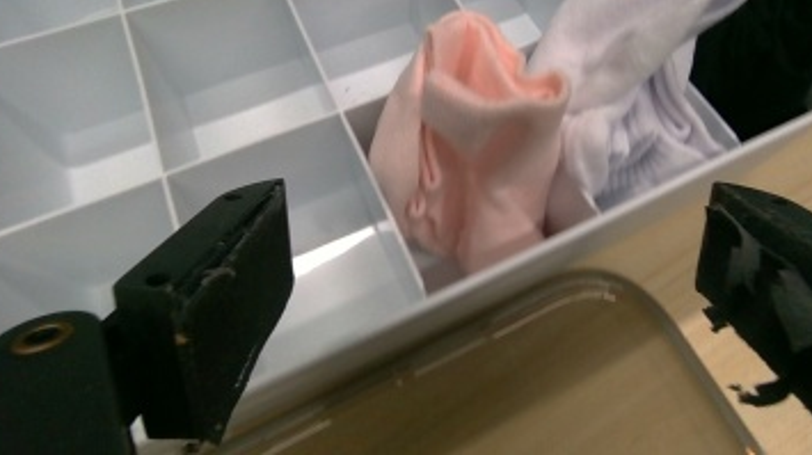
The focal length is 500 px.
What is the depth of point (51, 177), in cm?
20.7
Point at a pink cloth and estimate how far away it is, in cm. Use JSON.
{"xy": [465, 147], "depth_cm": 14.7}
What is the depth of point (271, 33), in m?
0.230
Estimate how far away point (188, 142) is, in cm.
21.2
